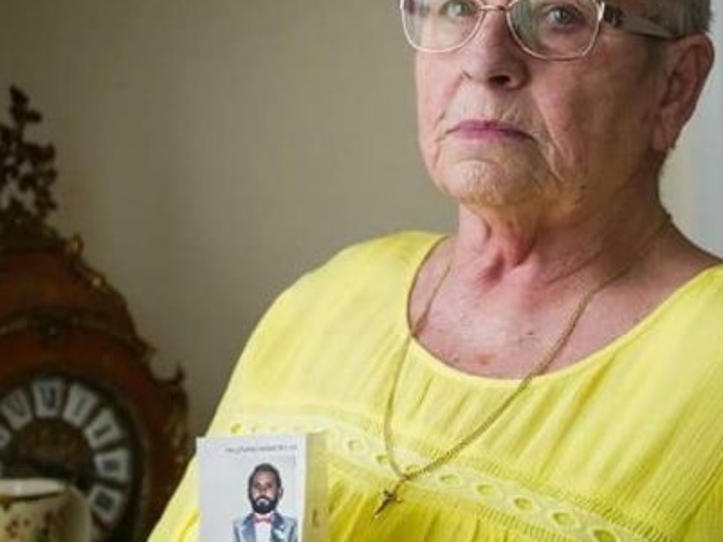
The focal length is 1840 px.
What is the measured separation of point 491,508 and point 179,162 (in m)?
1.36

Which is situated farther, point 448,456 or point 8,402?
point 8,402

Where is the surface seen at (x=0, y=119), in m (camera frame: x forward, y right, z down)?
(2.63, -0.52, -0.22)

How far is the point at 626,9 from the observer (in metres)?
1.40

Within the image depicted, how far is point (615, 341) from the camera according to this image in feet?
4.60

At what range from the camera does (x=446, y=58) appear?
1.44 metres

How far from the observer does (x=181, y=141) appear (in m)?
2.63

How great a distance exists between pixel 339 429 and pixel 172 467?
0.87 metres

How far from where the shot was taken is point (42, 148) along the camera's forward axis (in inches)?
92.2

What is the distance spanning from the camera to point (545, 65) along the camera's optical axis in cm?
139

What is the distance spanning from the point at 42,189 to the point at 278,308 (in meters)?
0.77

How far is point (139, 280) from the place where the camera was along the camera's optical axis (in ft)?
8.67

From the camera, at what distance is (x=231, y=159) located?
264 centimetres

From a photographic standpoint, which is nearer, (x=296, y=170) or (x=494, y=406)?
(x=494, y=406)

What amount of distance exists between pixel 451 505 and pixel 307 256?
1.30m

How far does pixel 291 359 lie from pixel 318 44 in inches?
44.1

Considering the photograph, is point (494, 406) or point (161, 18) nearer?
point (494, 406)

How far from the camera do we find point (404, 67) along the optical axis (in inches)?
103

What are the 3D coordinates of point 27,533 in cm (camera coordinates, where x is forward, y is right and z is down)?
(201, -37, 29)

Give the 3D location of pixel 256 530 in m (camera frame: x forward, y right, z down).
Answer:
(1.31, -0.07, 0.19)

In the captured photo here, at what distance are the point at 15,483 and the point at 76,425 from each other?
0.72 feet
